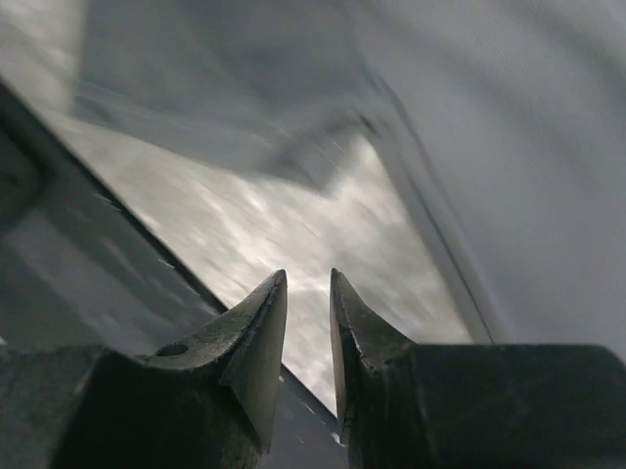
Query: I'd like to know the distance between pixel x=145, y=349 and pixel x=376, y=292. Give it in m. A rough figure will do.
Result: 0.14
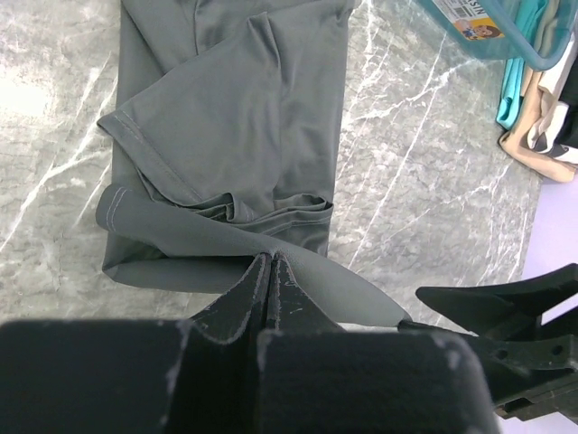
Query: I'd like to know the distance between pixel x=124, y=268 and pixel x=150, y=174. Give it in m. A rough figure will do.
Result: 0.07
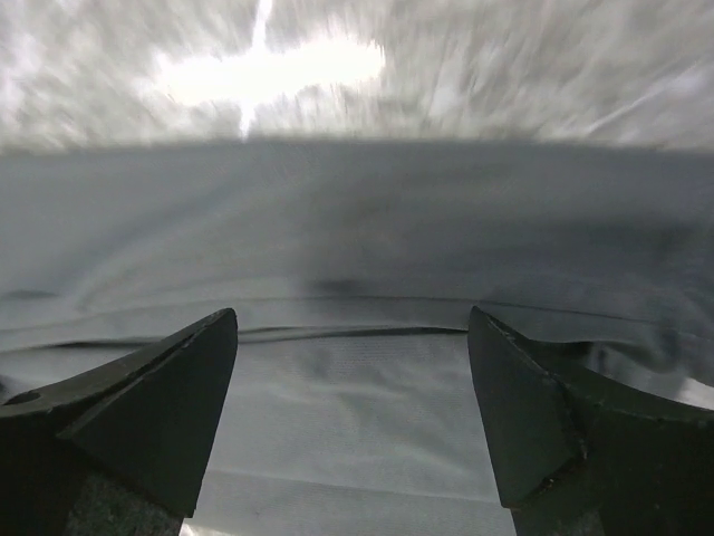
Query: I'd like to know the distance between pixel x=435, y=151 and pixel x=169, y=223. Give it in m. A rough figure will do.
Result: 0.12
